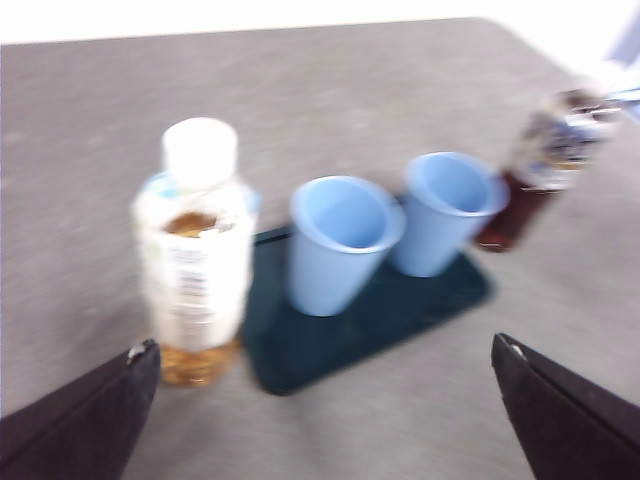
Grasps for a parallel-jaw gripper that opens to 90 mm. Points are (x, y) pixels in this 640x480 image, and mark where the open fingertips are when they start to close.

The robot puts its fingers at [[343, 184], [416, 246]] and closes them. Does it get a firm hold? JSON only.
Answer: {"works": false, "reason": "slips"}

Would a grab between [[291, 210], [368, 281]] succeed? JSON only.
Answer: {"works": true}

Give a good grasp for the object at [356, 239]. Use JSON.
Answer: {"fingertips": [[288, 218], [391, 254]]}

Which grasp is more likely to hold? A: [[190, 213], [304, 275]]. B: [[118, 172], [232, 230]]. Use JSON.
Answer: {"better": "B", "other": "finger_hits_object"}

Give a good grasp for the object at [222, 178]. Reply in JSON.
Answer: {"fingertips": [[120, 181], [258, 203]]}

